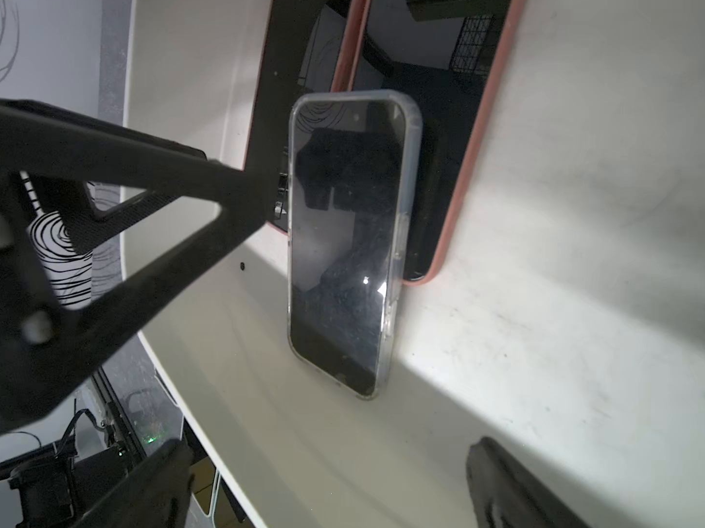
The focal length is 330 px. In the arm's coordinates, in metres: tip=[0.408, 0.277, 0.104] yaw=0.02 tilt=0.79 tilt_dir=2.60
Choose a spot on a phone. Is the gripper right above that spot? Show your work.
Phone: at (354, 132)
Spot straight below the gripper: (450, 367)
Offset right in the picture: about -0.040 m
Offset up in the picture: about 0.108 m
Picture right, in the arm's axes = (cos(yaw), sin(yaw)) = (cos(0.02), sin(0.02)) = (1.000, 0.020)
Picture up, in the arm's axes = (-sin(yaw), cos(yaw)) = (-0.020, 1.000)
Move = offset right * picture right + offset up * picture up = -0.040 * (1.000, 0.020) + 0.108 * (-0.020, 1.000) = (-0.042, 0.107) m
New position = tip + move = (0.408, 0.277) + (-0.042, 0.107) = (0.366, 0.384) m
Distance to move = sqrt((-0.042)^2 + 0.107^2) = 0.115 m
Lined up (within 0.02 m)? 0.115 >= 0.02, so no
